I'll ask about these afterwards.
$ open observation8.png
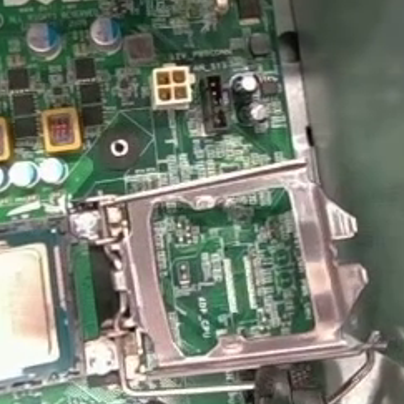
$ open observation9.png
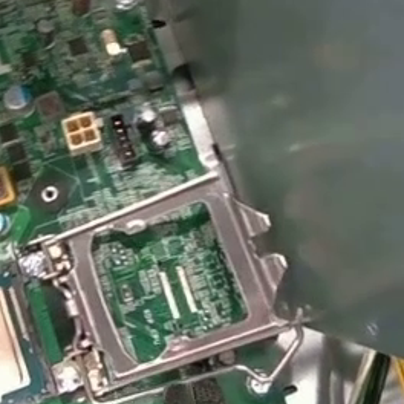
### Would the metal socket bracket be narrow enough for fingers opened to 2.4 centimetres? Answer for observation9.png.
nope

